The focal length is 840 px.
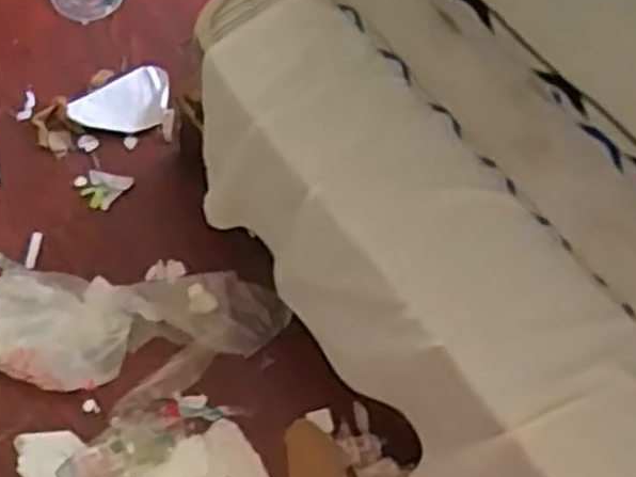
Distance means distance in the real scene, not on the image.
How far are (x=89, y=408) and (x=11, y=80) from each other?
24.45 inches

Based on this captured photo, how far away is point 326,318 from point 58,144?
1.974ft

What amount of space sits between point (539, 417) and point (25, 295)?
0.777 meters

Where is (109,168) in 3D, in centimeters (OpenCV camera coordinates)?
(-36.5, -12.5, 143.2)

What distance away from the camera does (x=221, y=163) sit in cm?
120.9

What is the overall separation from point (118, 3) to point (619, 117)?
102.4 cm

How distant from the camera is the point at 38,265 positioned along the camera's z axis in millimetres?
1356

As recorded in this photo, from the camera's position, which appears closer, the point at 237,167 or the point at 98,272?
the point at 237,167

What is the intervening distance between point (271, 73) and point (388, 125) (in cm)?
15.8

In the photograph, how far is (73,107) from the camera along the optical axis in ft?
4.695

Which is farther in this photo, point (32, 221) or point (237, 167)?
point (32, 221)

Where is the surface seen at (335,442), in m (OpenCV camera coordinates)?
(0.022, 0.318, 1.345)

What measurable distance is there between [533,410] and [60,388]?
0.659 m

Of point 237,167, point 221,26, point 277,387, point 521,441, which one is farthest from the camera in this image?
point 277,387

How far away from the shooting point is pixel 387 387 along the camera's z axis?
44.90 inches

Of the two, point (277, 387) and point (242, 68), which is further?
point (277, 387)

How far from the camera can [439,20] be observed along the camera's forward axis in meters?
0.963

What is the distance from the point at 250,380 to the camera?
1341 mm

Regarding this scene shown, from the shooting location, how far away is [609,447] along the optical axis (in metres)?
0.955

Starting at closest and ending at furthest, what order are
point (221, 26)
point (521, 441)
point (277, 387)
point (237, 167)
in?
point (521, 441) < point (221, 26) < point (237, 167) < point (277, 387)

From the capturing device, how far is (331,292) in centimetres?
111.7

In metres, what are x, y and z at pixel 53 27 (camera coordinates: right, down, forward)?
(-0.499, -0.405, 1.530)

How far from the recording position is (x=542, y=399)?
0.968 meters
